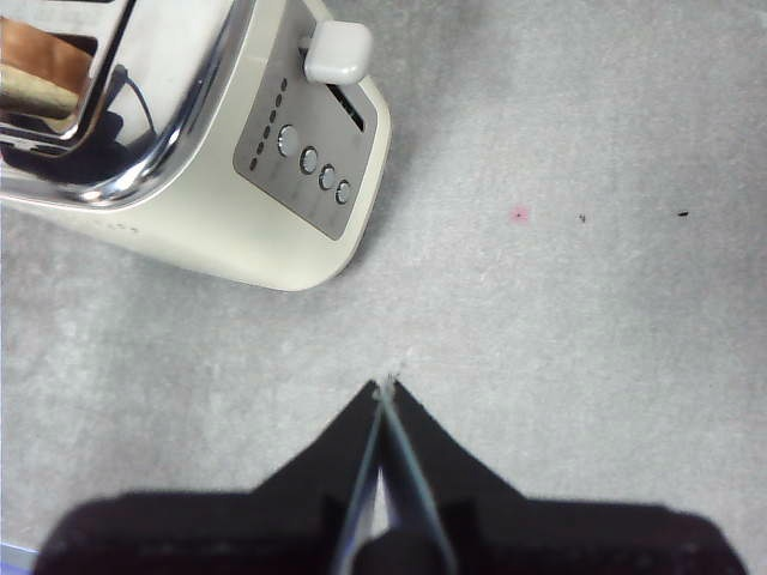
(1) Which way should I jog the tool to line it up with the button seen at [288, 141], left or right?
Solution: Left.
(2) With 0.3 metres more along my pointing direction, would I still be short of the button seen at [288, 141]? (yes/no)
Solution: No.
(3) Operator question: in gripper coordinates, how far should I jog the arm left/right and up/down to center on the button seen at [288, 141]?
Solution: 0.048 metres left and 0.044 metres up.
